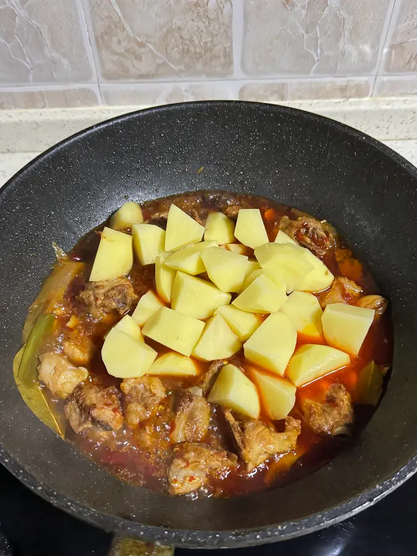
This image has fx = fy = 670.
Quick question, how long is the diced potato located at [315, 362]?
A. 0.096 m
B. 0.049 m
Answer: B
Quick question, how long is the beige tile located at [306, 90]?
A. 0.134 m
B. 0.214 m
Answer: A
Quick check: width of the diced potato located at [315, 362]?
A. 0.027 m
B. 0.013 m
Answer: A
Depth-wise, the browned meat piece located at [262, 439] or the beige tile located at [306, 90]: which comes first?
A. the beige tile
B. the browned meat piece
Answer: B
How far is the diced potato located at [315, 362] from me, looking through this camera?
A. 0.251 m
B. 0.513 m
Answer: B
